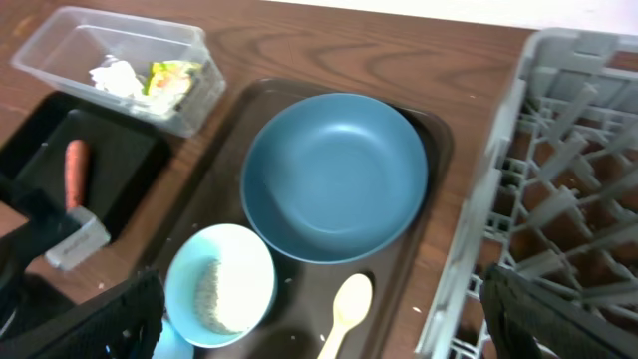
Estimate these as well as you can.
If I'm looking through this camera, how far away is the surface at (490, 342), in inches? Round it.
The surface at (490, 342) has a depth from the camera of 11 inches.
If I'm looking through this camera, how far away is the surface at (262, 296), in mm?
The camera sees the surface at (262, 296) at a depth of 345 millimeters.
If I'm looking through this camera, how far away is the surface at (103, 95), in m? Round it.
The surface at (103, 95) appears at a camera distance of 0.43 meters.
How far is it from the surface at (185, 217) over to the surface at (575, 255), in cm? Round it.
A string stretched from the surface at (185, 217) to the surface at (575, 255) would measure 43 centimeters.
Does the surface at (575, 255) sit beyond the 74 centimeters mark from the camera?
Nope
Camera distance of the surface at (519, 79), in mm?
The distance between the lens and the surface at (519, 79) is 295 millimeters.
